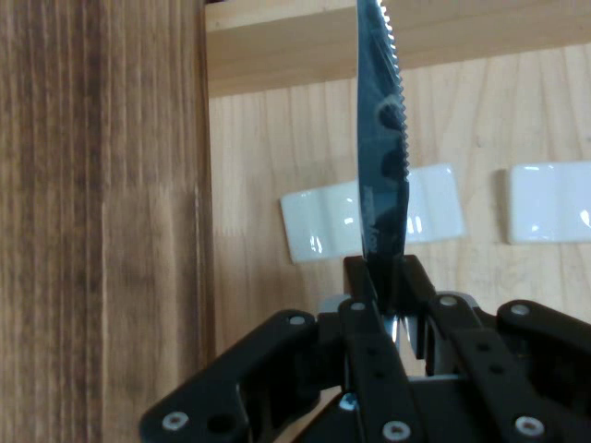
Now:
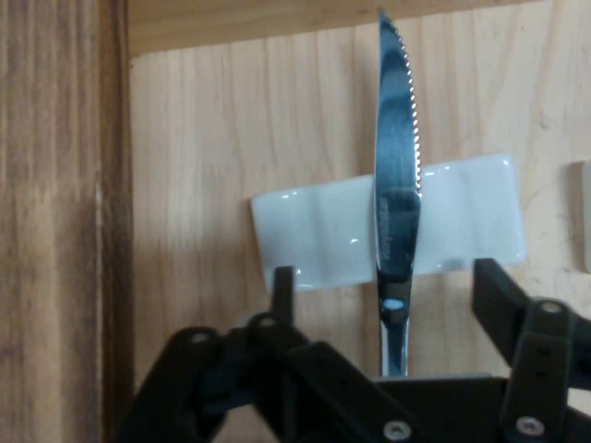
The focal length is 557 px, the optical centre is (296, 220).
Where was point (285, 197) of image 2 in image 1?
[303, 195]
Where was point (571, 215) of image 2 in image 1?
[497, 205]
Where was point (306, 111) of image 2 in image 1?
[317, 137]
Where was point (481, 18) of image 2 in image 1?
[437, 72]
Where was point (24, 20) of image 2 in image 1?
[150, 90]
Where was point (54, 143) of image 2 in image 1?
[170, 161]
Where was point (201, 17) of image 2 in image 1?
[246, 76]
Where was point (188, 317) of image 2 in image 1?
[237, 281]
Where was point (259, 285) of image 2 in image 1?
[286, 258]
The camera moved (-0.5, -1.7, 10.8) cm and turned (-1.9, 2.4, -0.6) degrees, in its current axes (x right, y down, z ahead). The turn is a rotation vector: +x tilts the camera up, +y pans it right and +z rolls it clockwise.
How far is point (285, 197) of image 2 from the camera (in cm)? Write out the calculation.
Match in image 1: (303, 195)
Lens distortion: small
Without the rotation = (303, 195) rotated by (1.9, -2.4, 0.6) degrees = (280, 176)
Parallax in y = 176 - 197 = -21 px
Pixels from centre = 176 - 220 = -44 px
Depth = (focal length × move down - pixels from centre × move ahead) / parallax = (557 × (-1.7) - (-44) × 10.8) / (-21) = (-946.9 - (-475.2)) / (-21) = -471.7 / (-21) = 22.5 cm
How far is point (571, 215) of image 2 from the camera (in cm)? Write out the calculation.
Match in image 1: (497, 205)
Lens distortion: small
Without the rotation = (497, 205) rotated by (1.9, -2.4, 0.6) degrees = (472, 189)
Parallax in x = 472 - 571 = -99 px
Pixels from centre = 472 - 296 = 176 px
Depth = (focal length × move right - pixels from centre × move ahead) / parallax = (557 × (-0.5) - 176 × 10.8) / (-99) = (-278.5 - 1900.8) / (-99) = -2179.3 / (-99) = 22.0 cm
